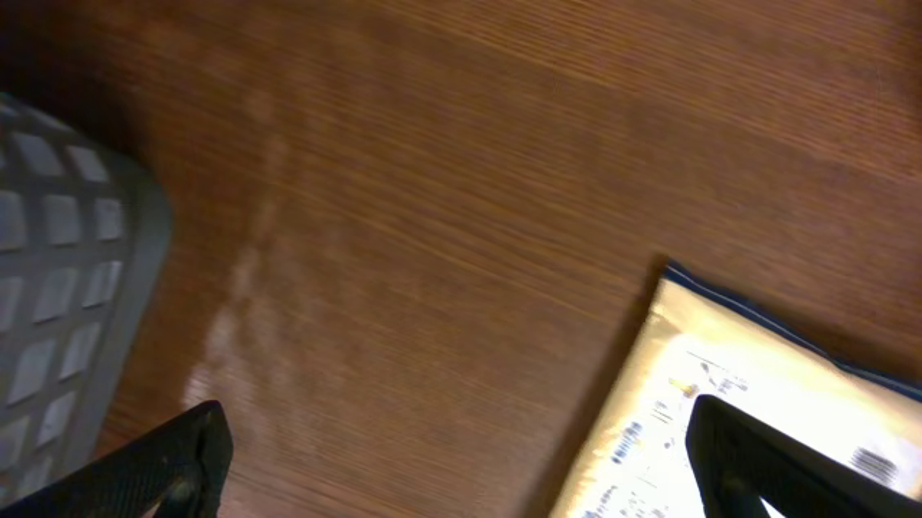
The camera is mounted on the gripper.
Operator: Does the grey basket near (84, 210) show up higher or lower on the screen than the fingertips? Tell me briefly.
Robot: The grey basket near (84, 210) is higher in the photo.
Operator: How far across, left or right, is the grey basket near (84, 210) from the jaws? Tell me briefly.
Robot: That's 15.3 centimeters to the left.
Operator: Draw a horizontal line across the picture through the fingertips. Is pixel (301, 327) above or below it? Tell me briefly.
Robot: In the picture, pixel (301, 327) is above the fingertips.
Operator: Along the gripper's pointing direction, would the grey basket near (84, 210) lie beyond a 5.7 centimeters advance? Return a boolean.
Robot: true
